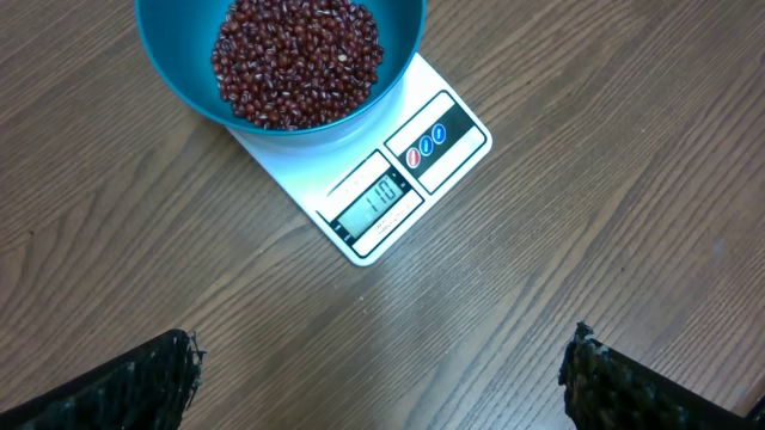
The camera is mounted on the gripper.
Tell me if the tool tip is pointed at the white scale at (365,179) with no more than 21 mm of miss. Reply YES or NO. NO
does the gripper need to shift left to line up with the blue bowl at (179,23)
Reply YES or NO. YES
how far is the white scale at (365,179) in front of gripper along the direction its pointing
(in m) 0.209 m
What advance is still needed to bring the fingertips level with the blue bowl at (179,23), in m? 0.206 m
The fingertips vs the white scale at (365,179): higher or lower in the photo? lower
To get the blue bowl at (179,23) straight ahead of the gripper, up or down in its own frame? up
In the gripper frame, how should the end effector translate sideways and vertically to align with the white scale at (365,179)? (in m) 0.014 m left, 0.034 m down
